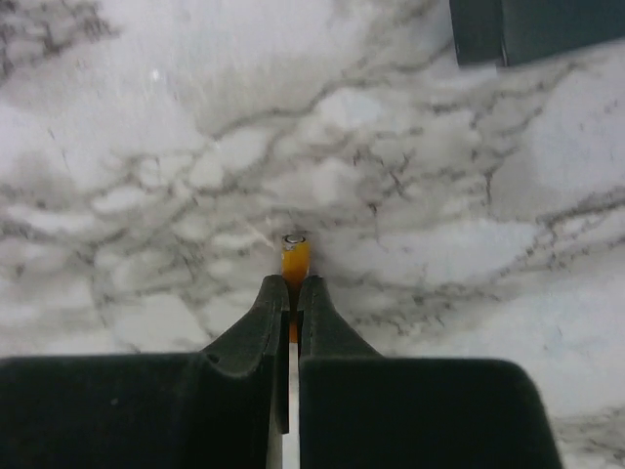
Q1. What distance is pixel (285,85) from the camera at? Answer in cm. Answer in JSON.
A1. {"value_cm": 13.0}

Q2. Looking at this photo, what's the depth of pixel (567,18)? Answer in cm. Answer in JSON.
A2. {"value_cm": 7.9}

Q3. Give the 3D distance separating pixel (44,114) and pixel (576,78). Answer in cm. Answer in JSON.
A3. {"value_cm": 18.5}

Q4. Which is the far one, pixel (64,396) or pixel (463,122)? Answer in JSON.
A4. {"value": "pixel (463,122)"}

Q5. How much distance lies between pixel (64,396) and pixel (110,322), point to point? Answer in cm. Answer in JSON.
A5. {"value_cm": 16.1}

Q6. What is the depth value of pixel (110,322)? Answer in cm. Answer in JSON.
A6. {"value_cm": 17.3}

